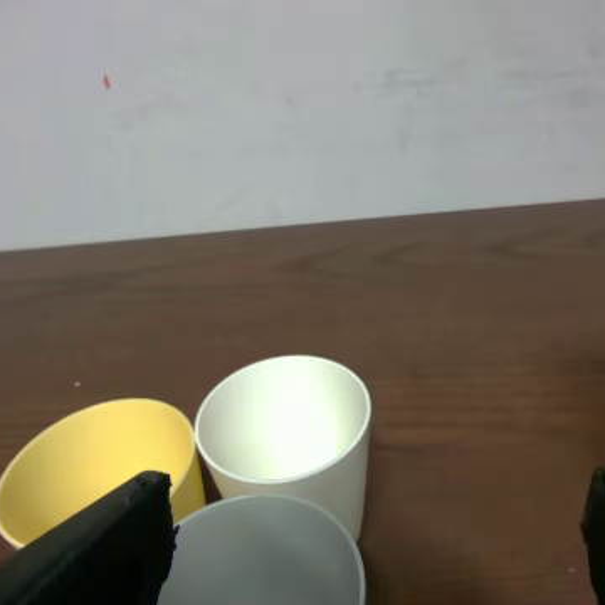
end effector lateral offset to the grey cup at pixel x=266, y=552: Left by 39 millimetres
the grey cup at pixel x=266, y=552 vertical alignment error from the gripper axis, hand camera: Down by 110 millimetres
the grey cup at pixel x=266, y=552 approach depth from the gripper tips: 79 millimetres
